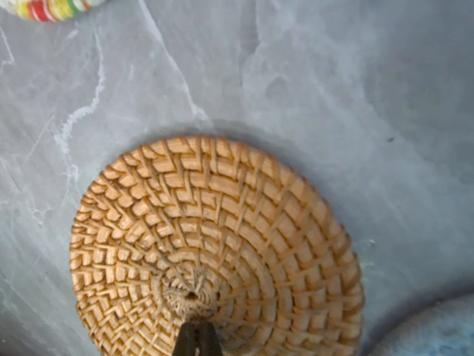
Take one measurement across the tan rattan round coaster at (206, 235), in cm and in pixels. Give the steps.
True size ≈ 10.4 cm
Edge pixels: (71, 240), (361, 312)
Size in the image = √((361 − 71)² + (312 − 240)²) = 299 px
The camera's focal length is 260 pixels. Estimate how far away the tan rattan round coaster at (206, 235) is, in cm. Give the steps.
Depth = focal length × true size / size in the image = 260 × 10.4 / 299 = 9.0 cm
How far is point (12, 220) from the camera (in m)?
0.116
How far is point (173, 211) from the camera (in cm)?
8.8
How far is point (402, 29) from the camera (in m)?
0.065
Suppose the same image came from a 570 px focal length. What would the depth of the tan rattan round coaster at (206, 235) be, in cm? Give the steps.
Depth = focal length × true size / size in the image = 570 × 10.4 / 299 = 19.8 cm
